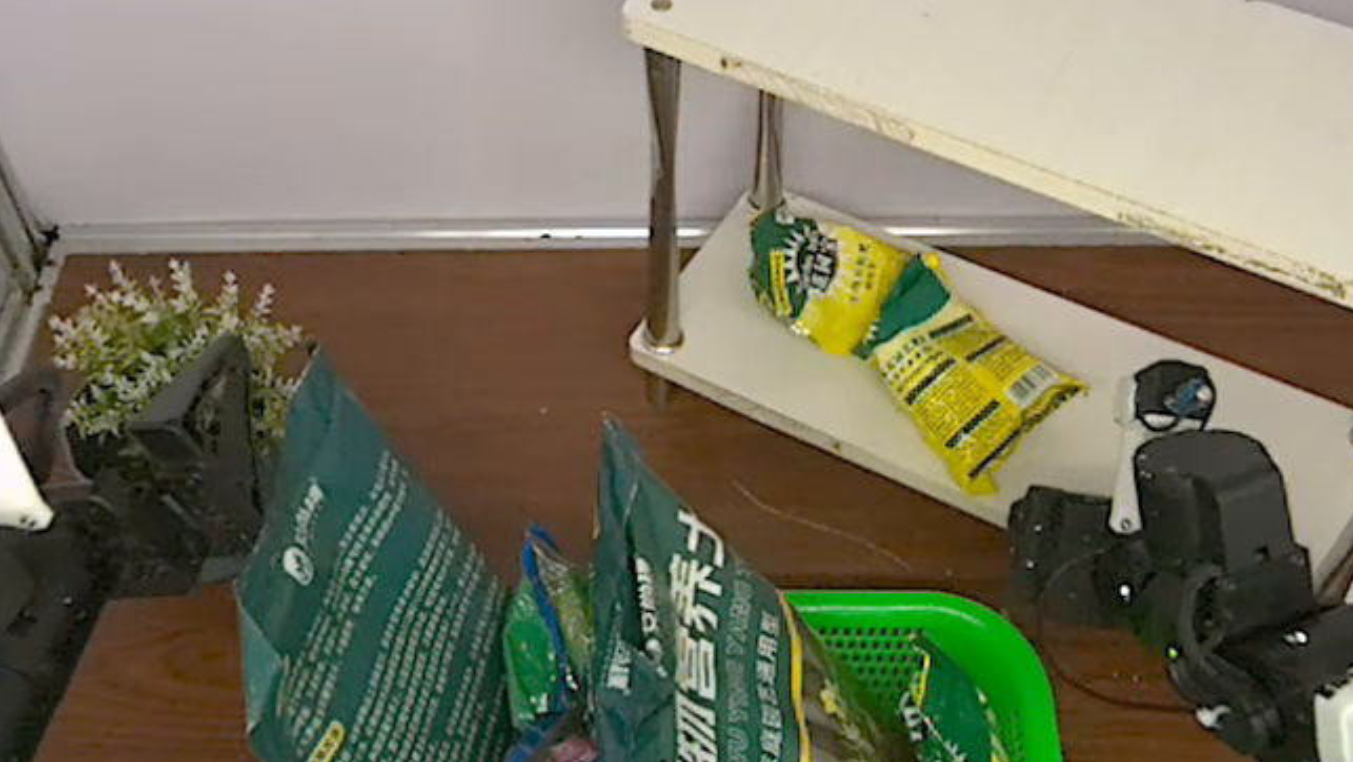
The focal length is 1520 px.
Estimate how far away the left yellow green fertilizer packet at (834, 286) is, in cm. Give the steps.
Opposite edges: (744, 259), (925, 313)
Physical span: about 13.0 cm
Apparent span = sqrt((925 - 744)^2 + (313 - 259)^2) = 189 px
Distance = focal length * physical span / apparent span = 1520 * 13.0 / 189 = 104.6 cm
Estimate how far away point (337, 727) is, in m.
0.70
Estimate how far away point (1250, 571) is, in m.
0.69
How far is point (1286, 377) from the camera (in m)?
1.05
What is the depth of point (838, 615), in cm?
89.9
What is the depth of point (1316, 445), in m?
1.03
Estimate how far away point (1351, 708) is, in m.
0.61
